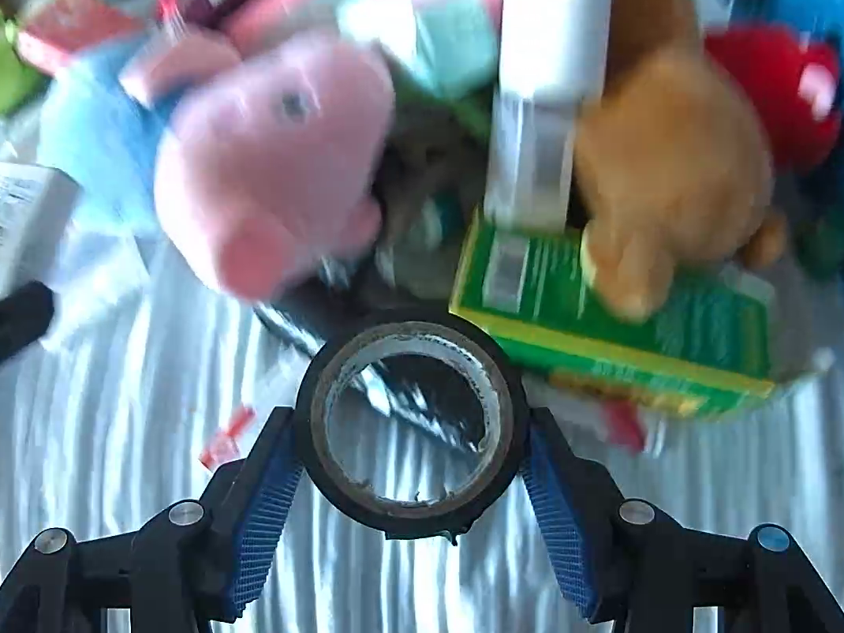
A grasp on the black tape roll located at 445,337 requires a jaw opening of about 5.2 centimeters.
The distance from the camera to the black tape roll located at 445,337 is 11.0 centimeters.
